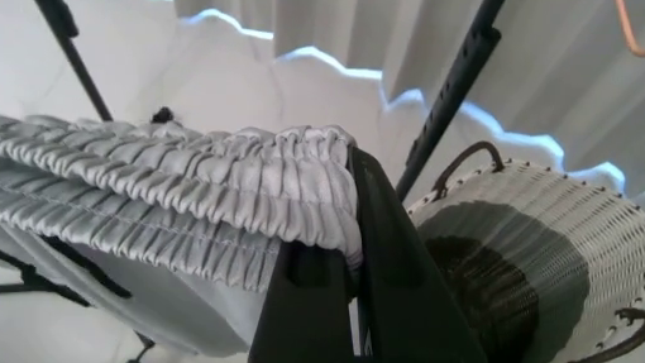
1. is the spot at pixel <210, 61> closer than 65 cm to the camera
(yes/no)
No
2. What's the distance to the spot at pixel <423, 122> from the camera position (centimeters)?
Approximately 135.9 cm.
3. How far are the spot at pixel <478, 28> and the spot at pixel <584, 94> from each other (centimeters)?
Straight line: 88.7 cm.
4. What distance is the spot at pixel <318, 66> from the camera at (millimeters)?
I'd estimate 1440 mm.
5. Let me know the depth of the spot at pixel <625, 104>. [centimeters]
It's about 108.4 cm away.
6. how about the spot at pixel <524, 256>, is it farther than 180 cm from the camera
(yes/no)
No
